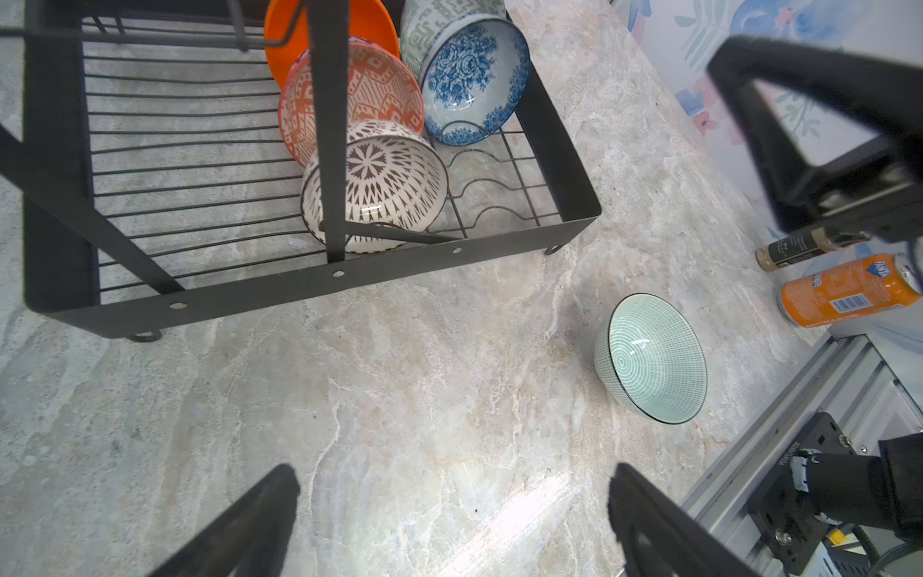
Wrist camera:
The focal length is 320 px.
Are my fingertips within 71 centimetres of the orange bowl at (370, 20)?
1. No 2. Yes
2
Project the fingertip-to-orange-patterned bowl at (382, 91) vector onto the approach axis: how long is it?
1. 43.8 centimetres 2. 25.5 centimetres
2
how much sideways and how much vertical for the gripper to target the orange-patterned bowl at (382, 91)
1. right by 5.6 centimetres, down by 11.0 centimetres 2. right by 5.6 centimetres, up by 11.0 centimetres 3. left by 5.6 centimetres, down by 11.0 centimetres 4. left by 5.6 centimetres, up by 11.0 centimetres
4
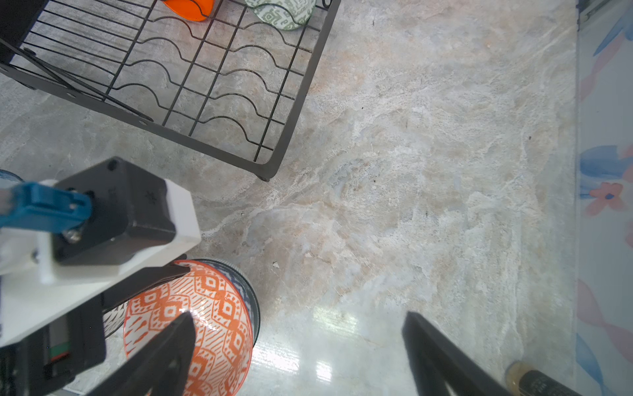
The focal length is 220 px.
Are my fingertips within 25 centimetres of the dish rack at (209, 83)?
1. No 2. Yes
1
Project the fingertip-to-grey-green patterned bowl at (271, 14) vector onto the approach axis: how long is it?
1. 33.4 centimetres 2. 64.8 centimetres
1
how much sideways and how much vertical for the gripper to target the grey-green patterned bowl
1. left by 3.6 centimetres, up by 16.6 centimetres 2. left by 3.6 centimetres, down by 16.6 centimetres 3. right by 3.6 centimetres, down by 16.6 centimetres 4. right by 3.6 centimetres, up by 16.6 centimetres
1
